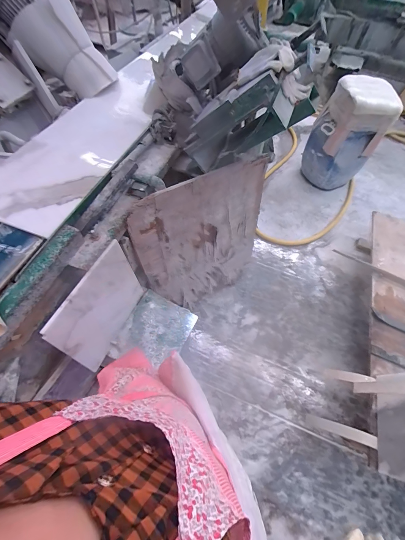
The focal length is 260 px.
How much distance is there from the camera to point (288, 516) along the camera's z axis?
40.40 inches

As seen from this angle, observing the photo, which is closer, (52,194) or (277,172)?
(52,194)

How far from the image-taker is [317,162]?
66.44 inches

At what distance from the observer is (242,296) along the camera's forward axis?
4.748 ft

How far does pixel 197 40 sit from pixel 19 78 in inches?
26.53

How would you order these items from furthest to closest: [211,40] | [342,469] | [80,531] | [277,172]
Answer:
[277,172] → [342,469] → [211,40] → [80,531]

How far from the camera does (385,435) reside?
913mm

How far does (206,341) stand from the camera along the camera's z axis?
136.8 cm

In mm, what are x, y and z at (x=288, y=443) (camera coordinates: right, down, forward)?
(357, 704, 1122)

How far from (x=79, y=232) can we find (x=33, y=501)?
2.007 feet

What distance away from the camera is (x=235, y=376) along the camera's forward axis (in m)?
1.27

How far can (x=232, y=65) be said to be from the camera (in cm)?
77.7

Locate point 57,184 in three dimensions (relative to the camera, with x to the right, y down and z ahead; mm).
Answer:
(-426, -257, 762)

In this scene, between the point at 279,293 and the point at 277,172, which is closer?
the point at 279,293

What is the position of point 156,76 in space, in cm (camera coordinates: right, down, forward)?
(-16.9, -72.1, 90.2)

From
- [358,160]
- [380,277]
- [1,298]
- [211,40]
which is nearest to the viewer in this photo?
[1,298]

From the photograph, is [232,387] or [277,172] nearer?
[232,387]

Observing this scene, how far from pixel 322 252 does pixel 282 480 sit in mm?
1155

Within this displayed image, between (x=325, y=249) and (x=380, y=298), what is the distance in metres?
0.49

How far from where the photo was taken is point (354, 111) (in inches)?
53.08

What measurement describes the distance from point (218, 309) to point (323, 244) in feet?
2.69

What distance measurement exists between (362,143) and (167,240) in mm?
1468

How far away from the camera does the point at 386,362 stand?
1.05 m
